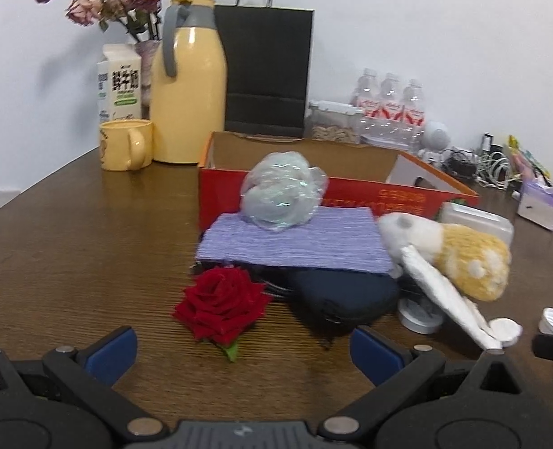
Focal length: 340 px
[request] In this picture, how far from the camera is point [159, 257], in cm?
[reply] 29.0
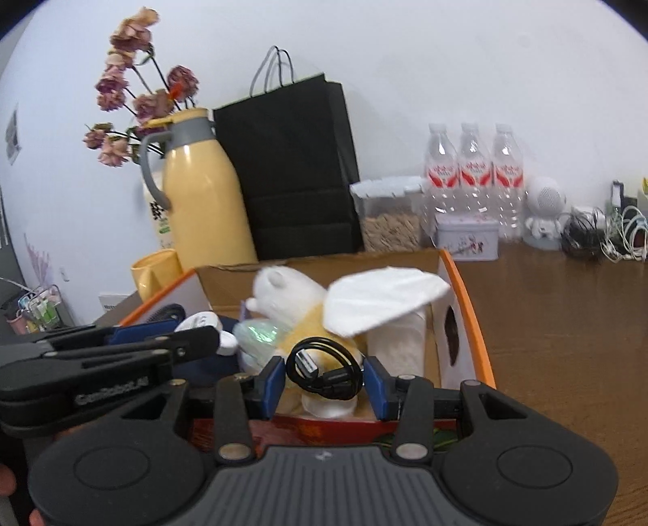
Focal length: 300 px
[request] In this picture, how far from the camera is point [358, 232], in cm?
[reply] 53.2
